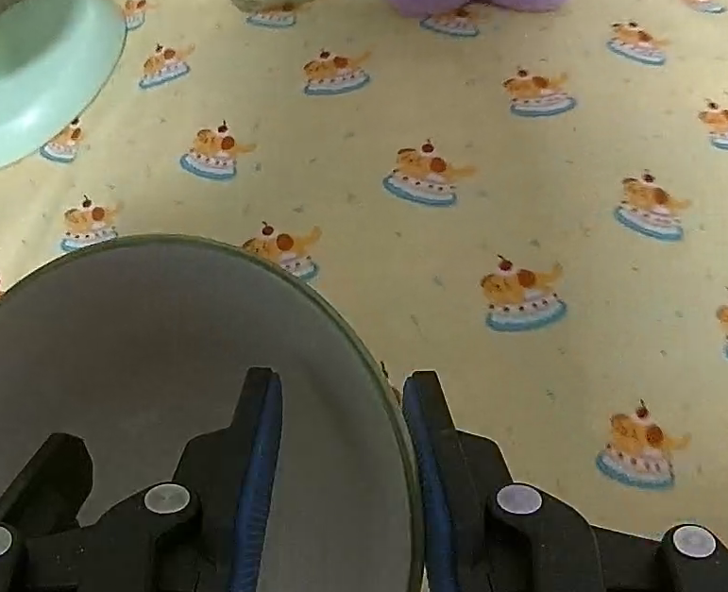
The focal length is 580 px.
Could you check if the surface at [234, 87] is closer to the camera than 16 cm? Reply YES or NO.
NO
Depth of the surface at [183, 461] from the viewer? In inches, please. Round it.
Approx. 4 in
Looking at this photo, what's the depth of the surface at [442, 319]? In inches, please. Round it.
Approx. 10 in
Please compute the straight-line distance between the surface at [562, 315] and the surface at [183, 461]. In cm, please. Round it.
Approx. 20 cm
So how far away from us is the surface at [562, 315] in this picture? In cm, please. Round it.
Approx. 25 cm
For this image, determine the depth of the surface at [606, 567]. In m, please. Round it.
Approx. 0.07 m
